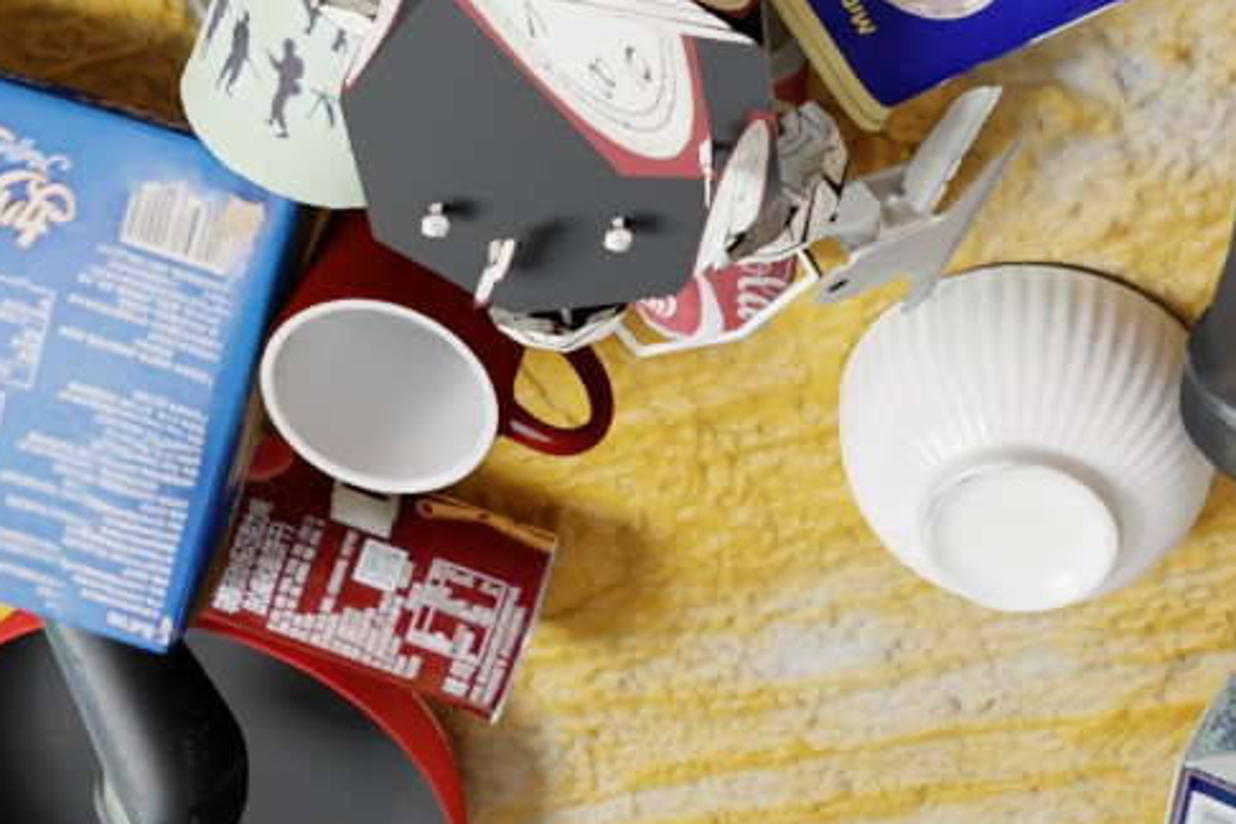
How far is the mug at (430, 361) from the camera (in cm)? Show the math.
Endpoints: (301, 276), (594, 448)
Real span ~ 10.5 cm
Apparent span = sqrt((594 - 301)**2 + (448 - 276)**2) = 340 px
Focal length ~ 2330 px
Distance = focal length * real span / apparent span = 2330 * 10.5 / 340 = 72.0 cm
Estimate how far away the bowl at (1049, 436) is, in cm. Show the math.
Endpoints: (843, 464), (1212, 467)
Real span ~ 11.3 cm
Apparent span = sqrt((1212 - 843)**2 + (467 - 464)**2) = 369 px
Distance = focal length * real span / apparent span = 2330 * 11.3 / 369 = 71.4 cm
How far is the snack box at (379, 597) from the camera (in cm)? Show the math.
Endpoints: (231, 527), (531, 631)
Real span ~ 10.9 cm
Apparent span = sqrt((531 - 231)**2 + (631 - 527)**2) = 318 px
Distance = focal length * real span / apparent span = 2330 * 10.9 / 318 = 79.9 cm
